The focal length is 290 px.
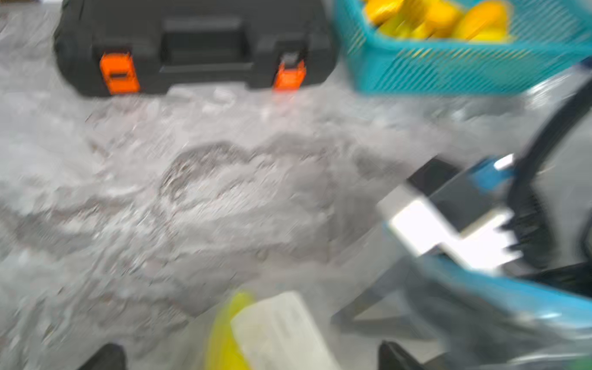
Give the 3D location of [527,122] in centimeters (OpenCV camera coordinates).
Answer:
(34.9, -8.8, 51.1)

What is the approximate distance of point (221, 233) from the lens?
31.6cm

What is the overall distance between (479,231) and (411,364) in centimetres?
11.3

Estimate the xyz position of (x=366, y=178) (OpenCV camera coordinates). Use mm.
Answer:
(87, -8, 395)

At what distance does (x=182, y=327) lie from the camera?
0.856 ft

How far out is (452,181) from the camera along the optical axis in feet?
0.575

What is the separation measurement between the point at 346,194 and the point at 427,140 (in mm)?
161

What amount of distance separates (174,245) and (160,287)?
4.3 centimetres

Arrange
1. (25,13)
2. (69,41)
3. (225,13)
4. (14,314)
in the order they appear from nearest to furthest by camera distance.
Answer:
(14,314) < (69,41) < (225,13) < (25,13)

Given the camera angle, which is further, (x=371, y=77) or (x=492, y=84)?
(x=492, y=84)

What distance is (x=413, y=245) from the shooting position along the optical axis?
0.180 metres

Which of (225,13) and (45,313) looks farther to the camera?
(225,13)

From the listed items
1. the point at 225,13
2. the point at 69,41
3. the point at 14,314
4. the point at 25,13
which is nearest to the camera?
the point at 14,314

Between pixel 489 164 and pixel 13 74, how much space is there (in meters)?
0.561

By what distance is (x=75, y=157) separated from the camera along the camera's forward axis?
32.2cm

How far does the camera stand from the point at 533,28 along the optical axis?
542mm

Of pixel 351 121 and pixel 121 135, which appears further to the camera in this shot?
pixel 351 121

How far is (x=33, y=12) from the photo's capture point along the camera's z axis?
1.427 feet

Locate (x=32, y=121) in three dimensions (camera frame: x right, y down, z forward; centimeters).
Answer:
(-34.5, -7.9, 33.4)

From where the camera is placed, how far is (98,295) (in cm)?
25.7

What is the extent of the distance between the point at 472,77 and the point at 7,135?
63.7 cm

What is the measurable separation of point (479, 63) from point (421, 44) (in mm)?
111

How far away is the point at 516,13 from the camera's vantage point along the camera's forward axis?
1.855 feet
